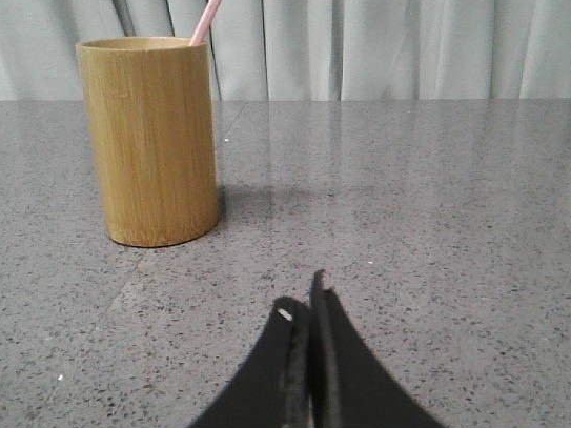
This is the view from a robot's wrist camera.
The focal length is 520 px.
What's the distance to the holder at [151, 140] from the camera position?
322 millimetres
what depth is point [96, 414] at
224 millimetres
For the log: distance between the holder at [151, 140] and point [537, 415]?
250 millimetres
Which of these two is further from the camera: point [176, 5], point [116, 138]?
point [176, 5]
From the camera, how far is point [65, 265]?
337 millimetres
Work out how much farther point [227, 293] lies from the camera than point [537, 415] does.
87 millimetres
So how far away from us is point [515, 290] in this picture?
295 millimetres
